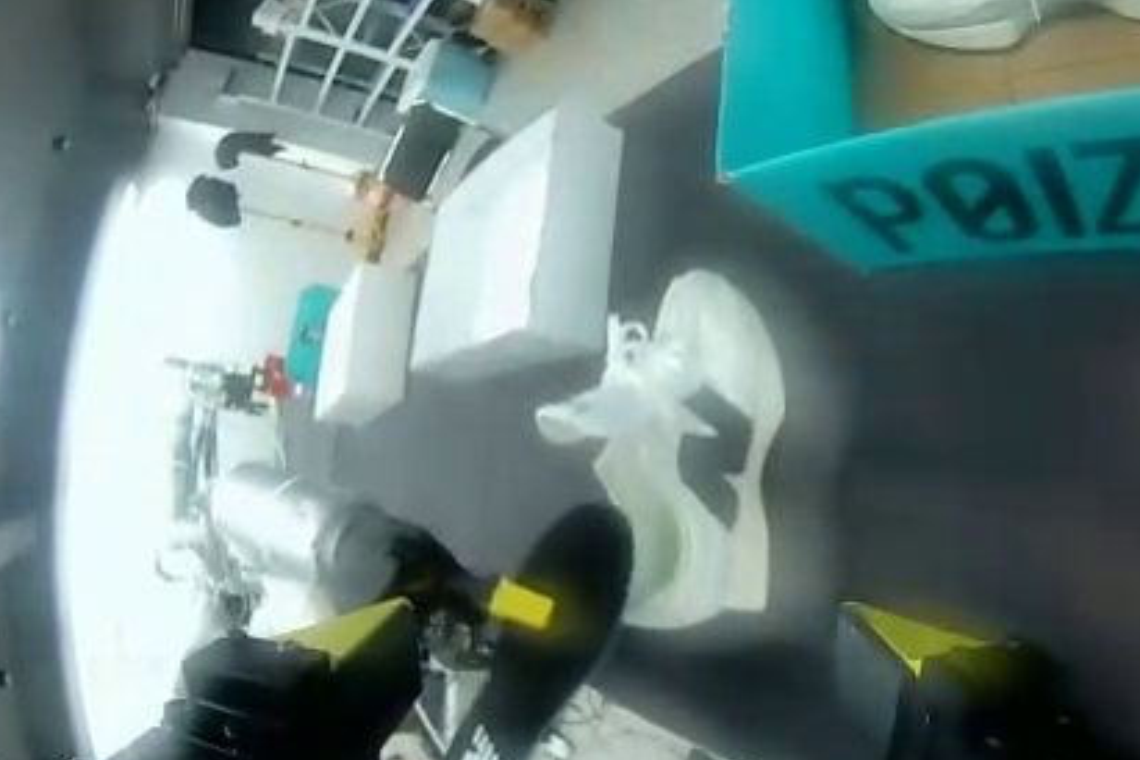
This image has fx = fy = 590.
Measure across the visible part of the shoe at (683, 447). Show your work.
Real size ≈ 24.8 cm
Opposite edges: (628, 325), (757, 607)
Size in pixels = √((757 - 628)² + (607 - 325)²) = 310 px
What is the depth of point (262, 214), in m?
3.806
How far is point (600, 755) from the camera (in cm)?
167.2
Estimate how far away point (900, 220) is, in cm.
31.1
